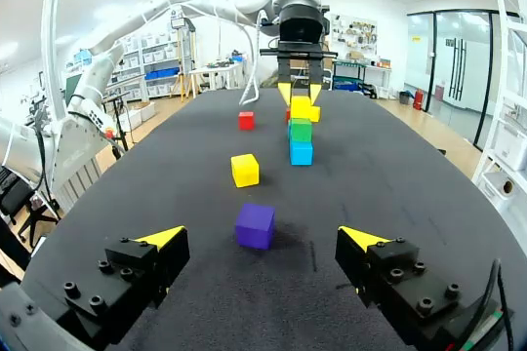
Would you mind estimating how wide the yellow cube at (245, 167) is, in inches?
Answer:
About 1.2 inches across.
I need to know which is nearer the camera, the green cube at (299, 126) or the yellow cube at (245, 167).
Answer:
The yellow cube, by the look of it.
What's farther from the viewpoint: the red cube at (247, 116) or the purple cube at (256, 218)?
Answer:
My answer is the red cube.
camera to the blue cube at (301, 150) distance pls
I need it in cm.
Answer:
About 29.9 centimetres.
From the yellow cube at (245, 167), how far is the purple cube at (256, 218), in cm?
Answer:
Around 9.1 centimetres, point to point.
